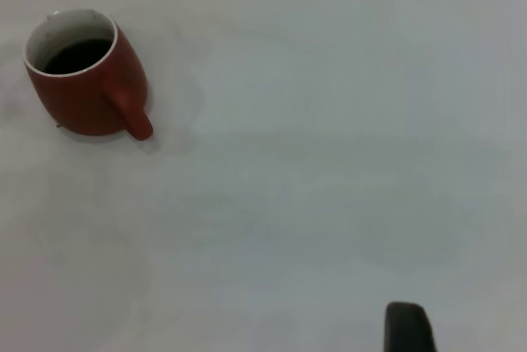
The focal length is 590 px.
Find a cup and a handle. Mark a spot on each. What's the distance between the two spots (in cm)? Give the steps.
Cup: pixel (98, 98), depth ≈ 48.5 cm
Handle: pixel (130, 112), depth ≈ 49.4 cm
Difference across the image ≈ 2.5 cm
Depth difference = 49.4 − 48.5 = 0.9 cm
Total distance = √(difference across the image² + depth difference²) = √(2.5² + 0.9²) = 2.7 cm
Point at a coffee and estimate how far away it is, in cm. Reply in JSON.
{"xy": [79, 56], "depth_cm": 49.1}
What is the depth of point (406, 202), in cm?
52.3
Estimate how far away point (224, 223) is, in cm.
51.3
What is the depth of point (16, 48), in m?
0.61
